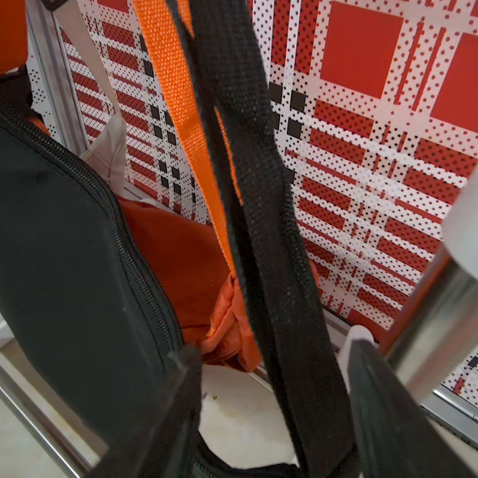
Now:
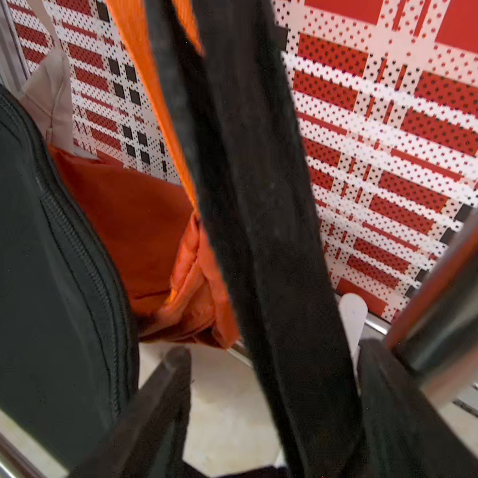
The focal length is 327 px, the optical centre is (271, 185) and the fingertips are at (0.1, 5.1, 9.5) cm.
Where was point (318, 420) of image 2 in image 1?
[318, 431]
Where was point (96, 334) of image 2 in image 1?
[160, 359]
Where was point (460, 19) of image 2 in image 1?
[449, 101]
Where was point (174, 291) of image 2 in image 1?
[213, 327]
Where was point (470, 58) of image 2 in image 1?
[460, 131]
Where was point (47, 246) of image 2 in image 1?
[122, 290]
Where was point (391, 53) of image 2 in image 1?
[393, 121]
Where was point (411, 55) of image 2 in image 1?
[410, 125]
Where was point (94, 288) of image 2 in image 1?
[158, 324]
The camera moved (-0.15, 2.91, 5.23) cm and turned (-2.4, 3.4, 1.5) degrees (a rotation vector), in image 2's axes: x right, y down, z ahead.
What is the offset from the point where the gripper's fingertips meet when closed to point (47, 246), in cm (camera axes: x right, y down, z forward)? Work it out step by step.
Same point in image 1: (122, 290)
Lens distortion: small
Corrected for the turn = (122, 290) rotated by (2.4, -3.4, -1.5) degrees = (103, 282)
Parallax in x = 103 - 47 = 56 px
Pixels from centre = 103 - 271 = -168 px
Depth = (focal length · move right - pixels from centre · move ahead) / parallax = (327 · (-0.15) - (-168) · 5.23) / 56 = (-49.05 - (-878.64)) / 56 = 829.59 / 56 = 14.8 cm
Right of the camera ≈ -10.2 cm
Down from the camera ≈ 2.6 cm
From the fingertips = (right, down, depth) - fingertips = (-10.2, 2.6, 14.8) - (0.1, 5.1, 9.5) = (-10.3, -2.5, 5.3) cm
Between the fingers? no
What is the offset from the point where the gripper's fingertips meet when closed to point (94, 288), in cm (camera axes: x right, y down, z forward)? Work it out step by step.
Same point in image 1: (158, 324)
Lens distortion: small
Corrected for the turn = (158, 324) rotated by (2.4, -3.4, -1.5) degrees = (142, 314)
Parallax in x = 142 - 94 = 48 px
Pixels from centre = 142 - 271 = -129 px
Depth = (focal length · move right - pixels from centre · move ahead) / parallax = (327 · (-0.15) - (-129) · 5.23) / 48 = (-49.05 - (-674.67)) / 48 = 625.62 / 48 = 13.0 cm
Right of the camera ≈ -7.1 cm
Down from the camera ≈ 3.8 cm
From the fingertips = (right, down, depth) - fingertips = (-7.1, 3.8, 13.0) - (0.1, 5.1, 9.5) = (-7.2, -1.3, 3.5) cm
Between the fingers? no
